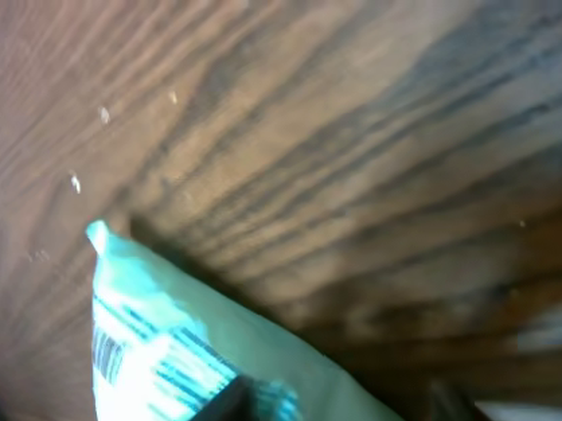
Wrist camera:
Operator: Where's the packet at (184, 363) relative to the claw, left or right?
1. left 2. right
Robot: 1
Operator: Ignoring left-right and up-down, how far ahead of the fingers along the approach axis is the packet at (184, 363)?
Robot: 1.3 centimetres.
